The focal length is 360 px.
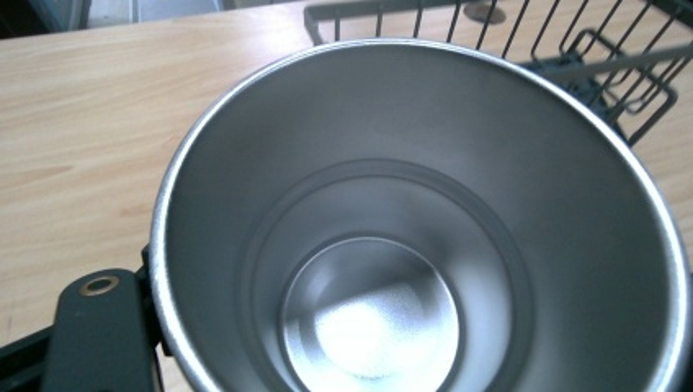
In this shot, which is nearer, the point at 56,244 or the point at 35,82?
the point at 56,244

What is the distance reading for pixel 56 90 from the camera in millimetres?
308

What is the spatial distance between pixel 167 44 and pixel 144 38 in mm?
29

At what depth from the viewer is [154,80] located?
0.320 meters

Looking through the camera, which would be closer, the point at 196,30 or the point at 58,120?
the point at 58,120

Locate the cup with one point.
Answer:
(393, 245)

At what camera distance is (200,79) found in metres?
0.323

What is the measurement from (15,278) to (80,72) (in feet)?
0.670

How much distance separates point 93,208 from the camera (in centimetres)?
24.0

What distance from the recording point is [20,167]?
0.847ft

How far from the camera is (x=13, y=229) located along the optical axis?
22.9cm

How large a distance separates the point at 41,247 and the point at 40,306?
1.61 inches

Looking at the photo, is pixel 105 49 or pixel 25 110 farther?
pixel 105 49

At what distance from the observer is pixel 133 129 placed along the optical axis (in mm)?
283

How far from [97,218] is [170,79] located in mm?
149

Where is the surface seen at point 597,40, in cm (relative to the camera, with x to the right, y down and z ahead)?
(19.4, -12.1, 27.2)

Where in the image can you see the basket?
[589,56]

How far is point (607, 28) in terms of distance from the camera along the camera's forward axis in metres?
0.394

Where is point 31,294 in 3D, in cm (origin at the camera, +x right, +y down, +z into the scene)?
(-18.3, 5.7, 20.5)
